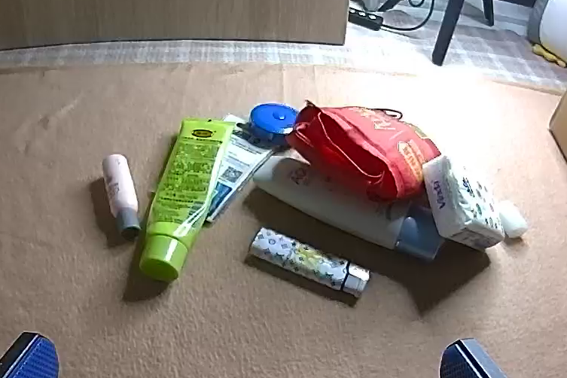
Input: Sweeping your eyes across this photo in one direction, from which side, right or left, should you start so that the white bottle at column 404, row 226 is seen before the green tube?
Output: Right.
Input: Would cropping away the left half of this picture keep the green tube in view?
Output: No.
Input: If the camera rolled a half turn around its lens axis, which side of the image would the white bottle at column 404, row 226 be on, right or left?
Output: Left.
